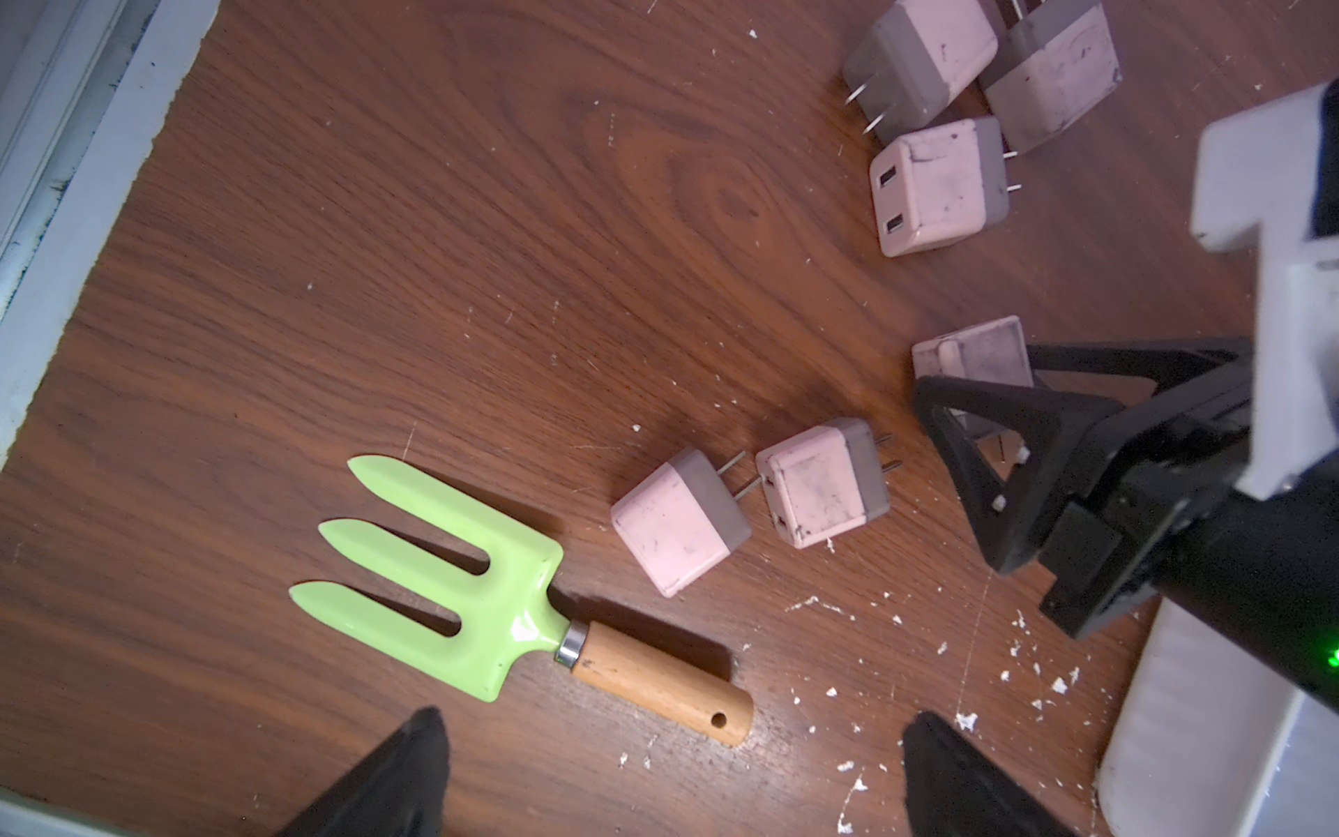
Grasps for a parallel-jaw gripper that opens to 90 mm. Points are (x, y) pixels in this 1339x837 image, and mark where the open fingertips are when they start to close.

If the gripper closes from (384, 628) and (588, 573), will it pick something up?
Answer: No

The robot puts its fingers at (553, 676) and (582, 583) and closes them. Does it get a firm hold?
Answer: Yes

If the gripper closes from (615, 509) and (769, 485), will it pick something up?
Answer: No

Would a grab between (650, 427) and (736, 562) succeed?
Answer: Yes

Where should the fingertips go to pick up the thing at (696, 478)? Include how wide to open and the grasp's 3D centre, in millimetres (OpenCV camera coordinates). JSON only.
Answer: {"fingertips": [[633, 435], [715, 581]], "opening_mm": 72, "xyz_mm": [3, 28, 206]}

